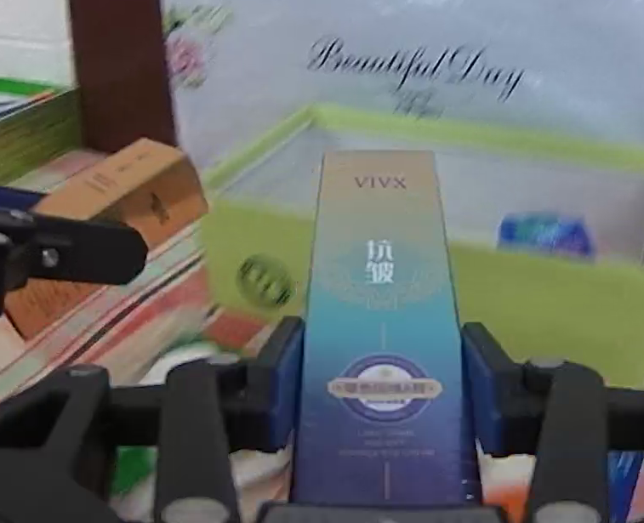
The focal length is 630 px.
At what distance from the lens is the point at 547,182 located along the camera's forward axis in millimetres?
430

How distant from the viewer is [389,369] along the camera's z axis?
0.387 feet

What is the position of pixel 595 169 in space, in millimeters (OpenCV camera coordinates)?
(190, -61, 409)

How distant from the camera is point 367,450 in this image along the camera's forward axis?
0.107 m

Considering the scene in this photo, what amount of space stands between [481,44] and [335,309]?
0.350 meters

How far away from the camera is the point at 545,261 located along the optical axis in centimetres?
29.2

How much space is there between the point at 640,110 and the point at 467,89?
0.417 ft

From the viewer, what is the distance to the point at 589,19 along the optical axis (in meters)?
0.374

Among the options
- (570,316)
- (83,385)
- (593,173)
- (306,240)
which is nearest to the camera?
(83,385)

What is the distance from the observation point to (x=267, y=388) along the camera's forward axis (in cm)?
10.1

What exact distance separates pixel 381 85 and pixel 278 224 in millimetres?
180

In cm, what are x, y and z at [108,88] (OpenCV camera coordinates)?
(-23.3, -17.9, 63.8)

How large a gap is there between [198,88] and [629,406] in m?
0.536

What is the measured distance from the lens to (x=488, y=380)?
0.101 meters

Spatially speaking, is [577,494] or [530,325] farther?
[530,325]

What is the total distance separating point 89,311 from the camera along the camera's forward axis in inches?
16.66

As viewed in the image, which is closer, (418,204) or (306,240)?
(418,204)

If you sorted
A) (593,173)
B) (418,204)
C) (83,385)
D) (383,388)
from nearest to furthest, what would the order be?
(83,385)
(383,388)
(418,204)
(593,173)

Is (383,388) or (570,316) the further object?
(570,316)

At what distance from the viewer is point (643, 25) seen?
0.357 m

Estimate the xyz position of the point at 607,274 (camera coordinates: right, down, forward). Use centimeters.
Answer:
(13.5, 0.9, 28.0)

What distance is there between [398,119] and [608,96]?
0.156 meters

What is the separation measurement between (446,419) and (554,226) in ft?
0.893
